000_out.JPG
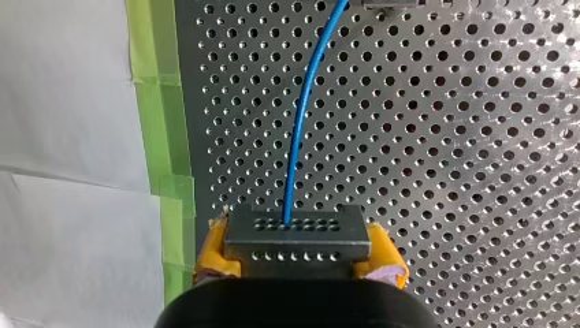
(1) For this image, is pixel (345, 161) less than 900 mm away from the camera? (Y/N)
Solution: Y
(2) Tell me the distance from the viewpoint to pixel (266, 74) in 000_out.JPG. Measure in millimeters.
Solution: 373
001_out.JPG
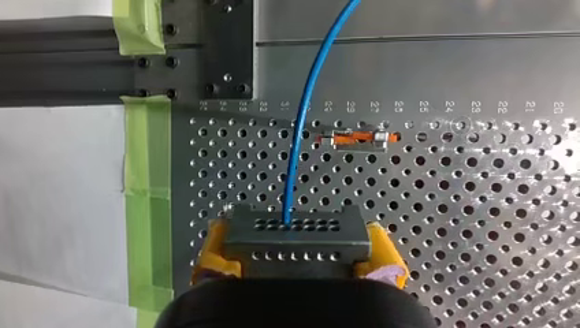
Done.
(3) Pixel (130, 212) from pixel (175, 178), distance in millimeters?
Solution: 63
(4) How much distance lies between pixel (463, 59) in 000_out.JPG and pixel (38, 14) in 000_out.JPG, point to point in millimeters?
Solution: 403
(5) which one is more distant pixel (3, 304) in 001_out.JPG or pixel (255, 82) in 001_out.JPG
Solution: pixel (3, 304) in 001_out.JPG
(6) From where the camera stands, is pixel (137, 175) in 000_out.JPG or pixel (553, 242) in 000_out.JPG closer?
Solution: pixel (553, 242) in 000_out.JPG
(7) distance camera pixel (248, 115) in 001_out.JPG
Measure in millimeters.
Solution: 381
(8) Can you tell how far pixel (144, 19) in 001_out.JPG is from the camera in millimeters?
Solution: 390
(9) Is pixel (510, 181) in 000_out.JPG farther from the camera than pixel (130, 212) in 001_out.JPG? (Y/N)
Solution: N
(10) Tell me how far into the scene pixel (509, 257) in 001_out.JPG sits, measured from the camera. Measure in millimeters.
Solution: 341
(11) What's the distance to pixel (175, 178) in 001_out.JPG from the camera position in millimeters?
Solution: 405
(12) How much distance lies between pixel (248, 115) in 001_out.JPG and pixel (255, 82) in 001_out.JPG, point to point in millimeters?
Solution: 30
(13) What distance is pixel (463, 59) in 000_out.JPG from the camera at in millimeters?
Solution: 331
